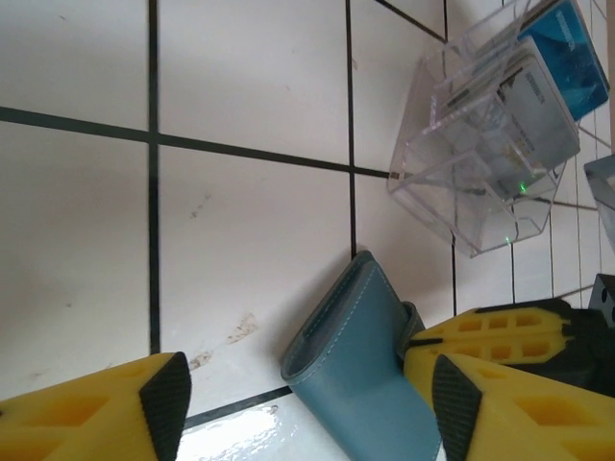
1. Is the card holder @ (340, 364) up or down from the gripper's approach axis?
down
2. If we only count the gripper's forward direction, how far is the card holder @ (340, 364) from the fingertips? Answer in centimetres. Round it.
5
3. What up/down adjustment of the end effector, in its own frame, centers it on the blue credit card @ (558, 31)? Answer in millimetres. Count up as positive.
+79
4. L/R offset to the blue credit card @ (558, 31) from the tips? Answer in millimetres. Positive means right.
+132
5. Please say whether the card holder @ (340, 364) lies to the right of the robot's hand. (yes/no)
yes
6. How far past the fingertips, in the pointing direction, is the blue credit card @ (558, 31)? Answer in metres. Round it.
0.16
